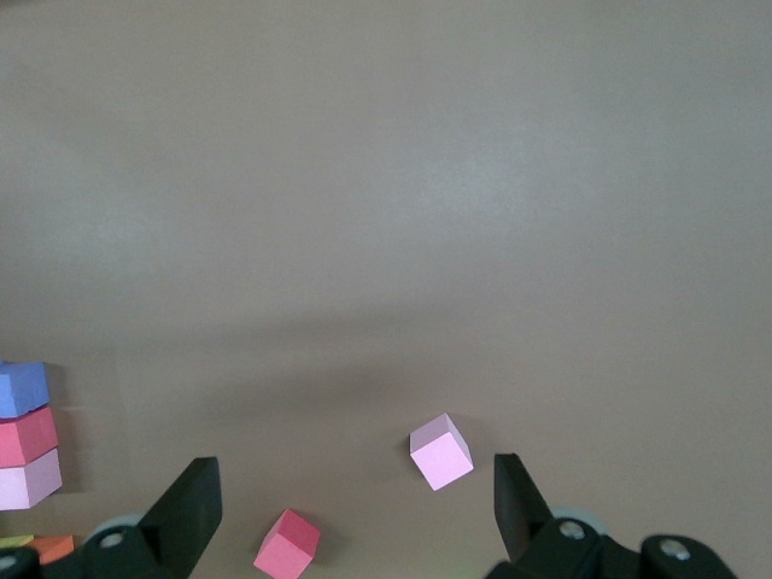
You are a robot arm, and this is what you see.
The span of the purple block at pixel column 440, row 455 from edge to edge is 2.6 in.
The actual distance between the red block at pixel column 28, row 437 and the purple block at pixel column 440, row 455 is close to 21.9 in.
